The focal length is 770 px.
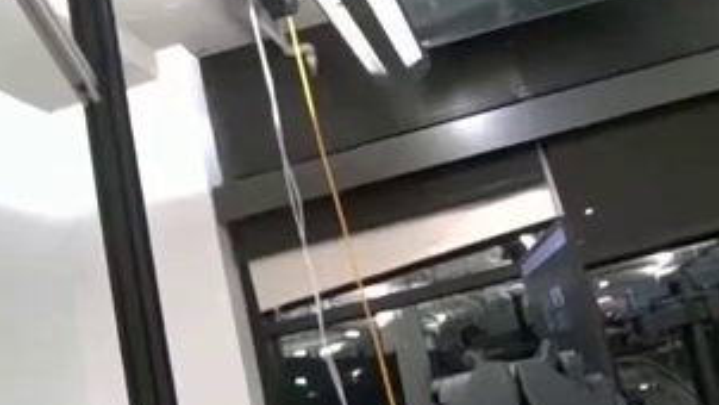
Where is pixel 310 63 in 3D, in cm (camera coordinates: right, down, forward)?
(-22.6, -68.8, 396.5)

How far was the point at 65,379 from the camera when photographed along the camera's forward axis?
3.241 m

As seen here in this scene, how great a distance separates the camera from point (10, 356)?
3.110 metres

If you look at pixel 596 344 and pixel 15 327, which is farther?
pixel 15 327

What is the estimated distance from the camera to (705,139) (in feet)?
11.293

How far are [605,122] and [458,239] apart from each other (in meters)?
0.890

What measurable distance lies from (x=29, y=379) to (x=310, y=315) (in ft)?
4.246

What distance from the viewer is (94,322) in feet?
11.289

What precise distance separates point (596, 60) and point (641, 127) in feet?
1.253

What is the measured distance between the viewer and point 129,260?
0.785 meters

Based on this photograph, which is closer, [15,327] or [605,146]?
[15,327]

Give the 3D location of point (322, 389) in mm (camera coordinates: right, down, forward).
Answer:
(-172, 926, 3810)

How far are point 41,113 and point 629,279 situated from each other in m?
2.792

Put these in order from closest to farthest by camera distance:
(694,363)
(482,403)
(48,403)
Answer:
1. (482,403)
2. (694,363)
3. (48,403)

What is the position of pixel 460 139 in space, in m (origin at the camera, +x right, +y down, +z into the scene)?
(0.491, -0.296, 3.668)

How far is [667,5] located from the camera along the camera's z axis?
355.0 cm

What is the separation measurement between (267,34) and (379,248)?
3.914 feet

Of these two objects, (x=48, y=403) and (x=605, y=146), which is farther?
(x=605, y=146)

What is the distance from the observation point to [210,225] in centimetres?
392.5

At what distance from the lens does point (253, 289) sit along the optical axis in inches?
155.88

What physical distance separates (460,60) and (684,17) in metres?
1.066

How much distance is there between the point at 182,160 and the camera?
3955 millimetres

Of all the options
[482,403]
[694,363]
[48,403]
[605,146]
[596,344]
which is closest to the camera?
[482,403]
